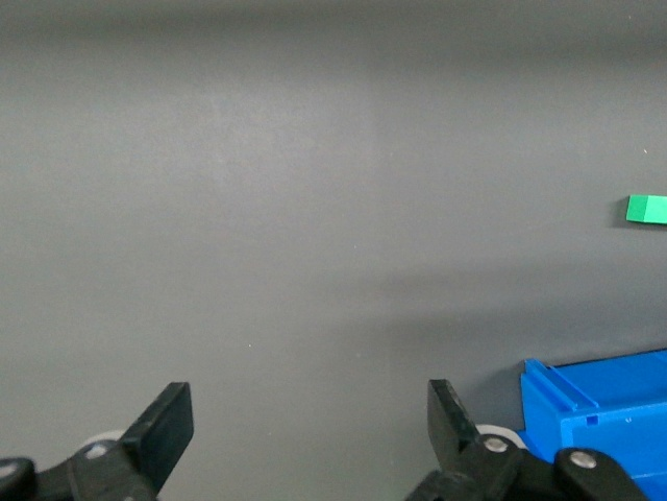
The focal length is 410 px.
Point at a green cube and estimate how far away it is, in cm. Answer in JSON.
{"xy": [646, 209], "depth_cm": 54.1}
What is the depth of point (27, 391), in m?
0.604
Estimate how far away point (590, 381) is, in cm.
54.4
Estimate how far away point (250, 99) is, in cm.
54.1
